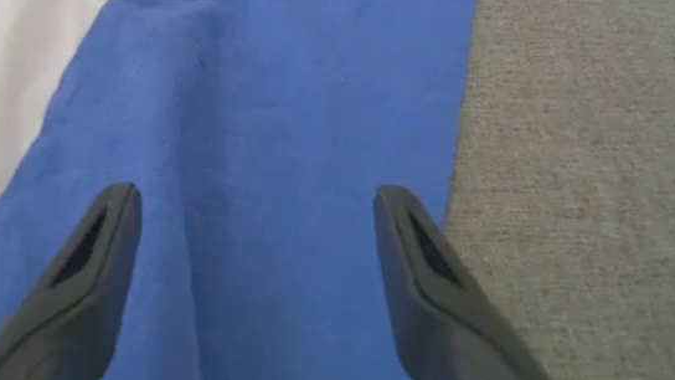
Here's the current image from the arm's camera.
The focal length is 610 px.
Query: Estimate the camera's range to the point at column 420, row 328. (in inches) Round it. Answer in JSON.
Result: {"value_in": 4}
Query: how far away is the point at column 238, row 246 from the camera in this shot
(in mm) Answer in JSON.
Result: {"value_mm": 126}
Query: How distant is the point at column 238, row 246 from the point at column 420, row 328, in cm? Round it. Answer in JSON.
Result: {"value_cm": 5}
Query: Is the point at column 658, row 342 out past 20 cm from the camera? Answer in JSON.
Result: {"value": false}
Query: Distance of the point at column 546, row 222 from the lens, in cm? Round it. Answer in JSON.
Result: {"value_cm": 15}
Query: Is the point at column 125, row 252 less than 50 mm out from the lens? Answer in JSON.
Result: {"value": false}
